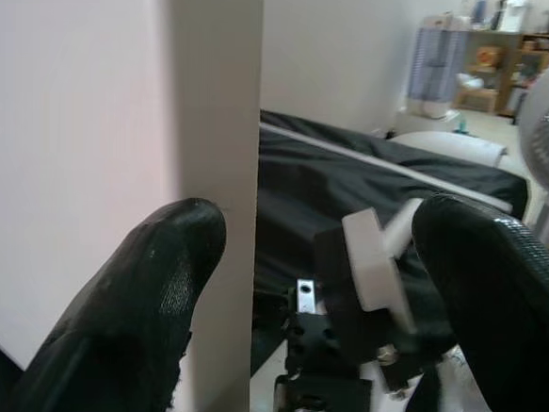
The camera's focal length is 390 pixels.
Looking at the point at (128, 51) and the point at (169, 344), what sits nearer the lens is the point at (169, 344).
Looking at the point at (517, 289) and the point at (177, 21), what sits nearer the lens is the point at (517, 289).
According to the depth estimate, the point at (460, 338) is 81 mm from the camera.
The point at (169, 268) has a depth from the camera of 70 mm.
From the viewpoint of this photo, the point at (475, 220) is 77 mm away.
